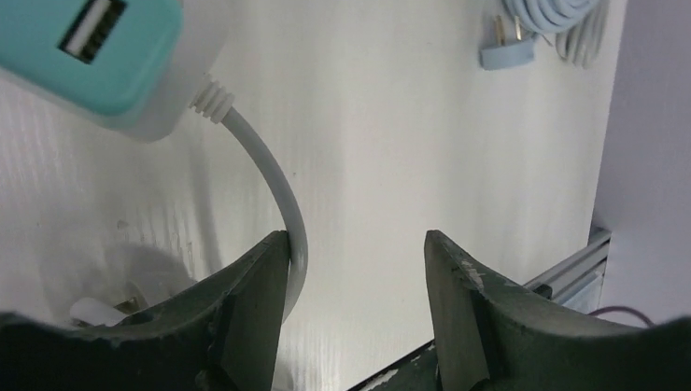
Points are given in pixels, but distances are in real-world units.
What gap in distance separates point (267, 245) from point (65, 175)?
0.298ft

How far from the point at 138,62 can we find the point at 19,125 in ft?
0.270

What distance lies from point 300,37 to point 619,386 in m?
0.198

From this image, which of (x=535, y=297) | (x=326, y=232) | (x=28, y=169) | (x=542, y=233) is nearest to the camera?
(x=535, y=297)

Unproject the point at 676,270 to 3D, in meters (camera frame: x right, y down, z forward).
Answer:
(0.456, 0.103, 0.533)

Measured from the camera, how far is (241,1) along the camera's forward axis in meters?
0.183

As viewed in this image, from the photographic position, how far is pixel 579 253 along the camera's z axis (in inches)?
20.62

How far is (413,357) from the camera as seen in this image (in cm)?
32.8

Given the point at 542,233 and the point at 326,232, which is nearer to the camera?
the point at 326,232

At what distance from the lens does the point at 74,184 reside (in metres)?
0.159

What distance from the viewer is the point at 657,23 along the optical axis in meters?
0.496

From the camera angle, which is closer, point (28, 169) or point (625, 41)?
point (28, 169)

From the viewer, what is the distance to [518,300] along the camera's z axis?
8.2 cm

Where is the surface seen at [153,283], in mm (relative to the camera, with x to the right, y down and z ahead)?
(-86, 40, 185)

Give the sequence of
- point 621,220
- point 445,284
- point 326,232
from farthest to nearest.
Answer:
point 621,220, point 326,232, point 445,284

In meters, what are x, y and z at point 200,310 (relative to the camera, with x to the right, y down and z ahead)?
(-0.028, 0.022, 0.079)

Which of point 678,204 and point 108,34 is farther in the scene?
point 678,204

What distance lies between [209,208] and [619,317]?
0.663 m

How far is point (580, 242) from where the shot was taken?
1.684 ft

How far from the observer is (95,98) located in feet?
0.305

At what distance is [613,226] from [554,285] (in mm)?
186

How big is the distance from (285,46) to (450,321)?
0.154 meters

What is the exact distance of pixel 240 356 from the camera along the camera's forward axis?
0.296ft
